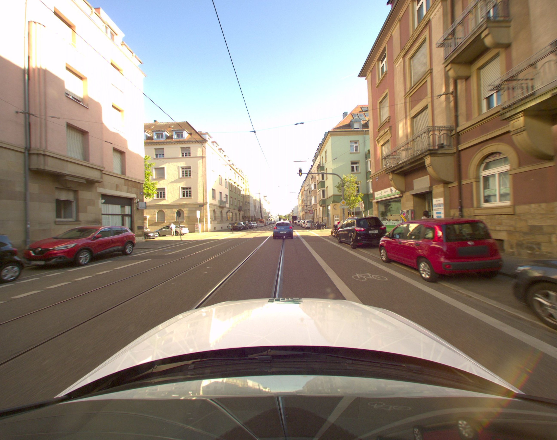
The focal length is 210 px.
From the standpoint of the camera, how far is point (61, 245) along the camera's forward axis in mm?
8152

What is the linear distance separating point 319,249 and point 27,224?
565 inches

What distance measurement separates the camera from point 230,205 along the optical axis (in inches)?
1862

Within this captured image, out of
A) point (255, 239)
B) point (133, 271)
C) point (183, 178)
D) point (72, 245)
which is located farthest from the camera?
point (183, 178)

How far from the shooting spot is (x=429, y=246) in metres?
5.11

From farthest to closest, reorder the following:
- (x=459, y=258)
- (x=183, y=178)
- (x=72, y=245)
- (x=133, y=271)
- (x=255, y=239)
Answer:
(x=183, y=178) > (x=255, y=239) > (x=72, y=245) > (x=133, y=271) > (x=459, y=258)

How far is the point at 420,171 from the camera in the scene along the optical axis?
36.4 feet

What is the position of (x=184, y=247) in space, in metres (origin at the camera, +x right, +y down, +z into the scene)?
(-6.54, 1.89, 13.86)

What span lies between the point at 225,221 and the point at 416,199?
120 feet

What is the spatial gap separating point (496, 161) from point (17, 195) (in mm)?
20492

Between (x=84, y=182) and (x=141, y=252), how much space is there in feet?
17.6

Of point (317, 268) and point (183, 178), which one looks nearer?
point (317, 268)

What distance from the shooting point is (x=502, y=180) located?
7.65 meters

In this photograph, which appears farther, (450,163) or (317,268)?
(450,163)

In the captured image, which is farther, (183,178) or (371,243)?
(183,178)

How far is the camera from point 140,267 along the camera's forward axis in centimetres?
770

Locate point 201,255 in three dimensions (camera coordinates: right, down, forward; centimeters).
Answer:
(-385, 174, 991)

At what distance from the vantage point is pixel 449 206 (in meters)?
9.52

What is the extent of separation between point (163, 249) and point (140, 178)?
8.30 metres

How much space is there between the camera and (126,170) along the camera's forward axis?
1642 cm

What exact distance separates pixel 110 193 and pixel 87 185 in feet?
5.65

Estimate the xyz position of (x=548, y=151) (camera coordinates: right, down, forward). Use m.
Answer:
(7.22, -1.80, 5.67)

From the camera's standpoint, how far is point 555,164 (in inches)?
219
